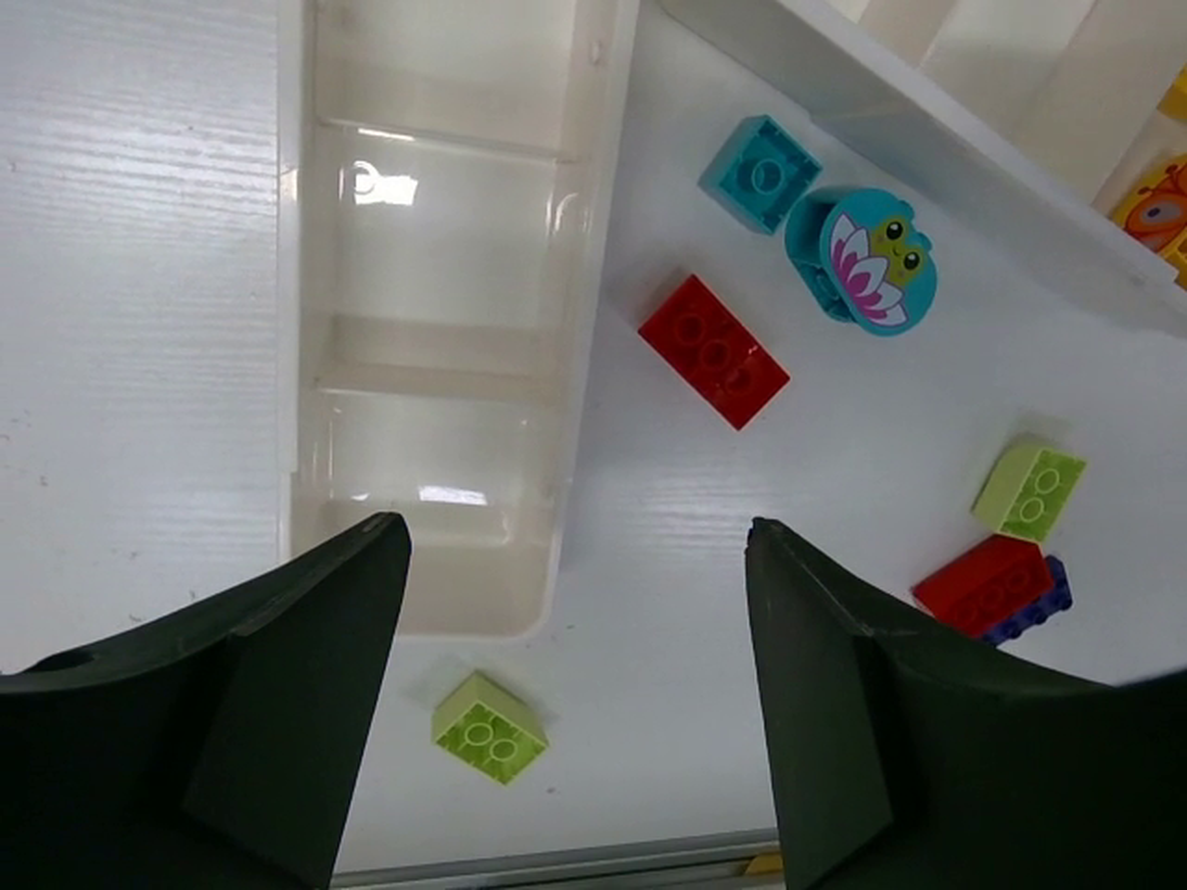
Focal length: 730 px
The distance separating the white tray at (464, 121) and the red lego at (694, 332) is roughly 117 millimeters.
Edge to edge, the red lego at (694, 332) spans 30 millimeters.
